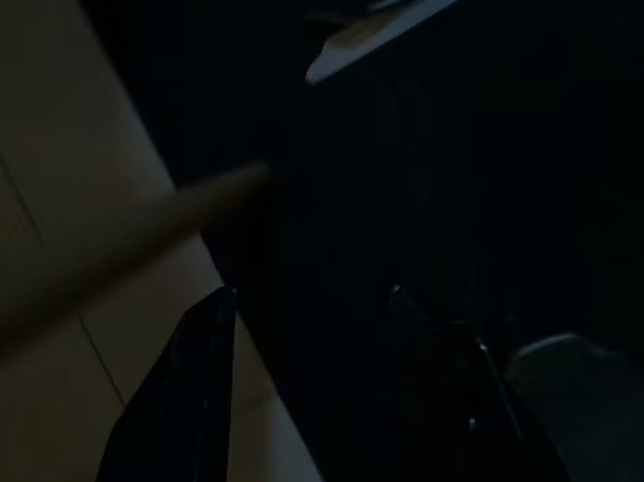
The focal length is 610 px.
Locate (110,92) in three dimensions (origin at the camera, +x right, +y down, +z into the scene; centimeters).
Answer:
(-23.7, -16.7, 65.9)

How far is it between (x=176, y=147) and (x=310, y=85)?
165 mm

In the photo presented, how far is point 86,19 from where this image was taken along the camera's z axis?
2.166 ft

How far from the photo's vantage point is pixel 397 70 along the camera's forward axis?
0.625 metres

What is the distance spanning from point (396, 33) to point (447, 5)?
2.24 inches

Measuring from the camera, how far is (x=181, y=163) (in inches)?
26.40

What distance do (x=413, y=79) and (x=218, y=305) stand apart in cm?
56.1

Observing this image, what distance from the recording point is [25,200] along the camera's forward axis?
2.291 feet

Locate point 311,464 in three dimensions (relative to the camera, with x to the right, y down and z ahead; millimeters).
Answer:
(-13, 255, 685)

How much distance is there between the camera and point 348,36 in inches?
24.75

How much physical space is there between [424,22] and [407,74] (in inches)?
2.10

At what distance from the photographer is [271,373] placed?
68.2 centimetres

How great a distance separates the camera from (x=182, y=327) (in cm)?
10.2

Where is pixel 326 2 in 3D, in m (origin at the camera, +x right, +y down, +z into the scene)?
(0.004, -0.250, 0.630)

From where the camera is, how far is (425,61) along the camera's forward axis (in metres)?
0.621

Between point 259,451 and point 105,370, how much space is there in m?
0.205

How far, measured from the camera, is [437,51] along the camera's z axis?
618 millimetres
